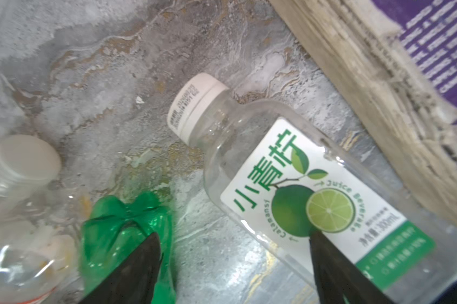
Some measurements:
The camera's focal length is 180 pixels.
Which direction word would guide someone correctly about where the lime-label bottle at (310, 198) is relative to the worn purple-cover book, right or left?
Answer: left
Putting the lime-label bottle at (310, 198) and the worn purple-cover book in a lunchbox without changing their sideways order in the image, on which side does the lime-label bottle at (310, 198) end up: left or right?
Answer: left
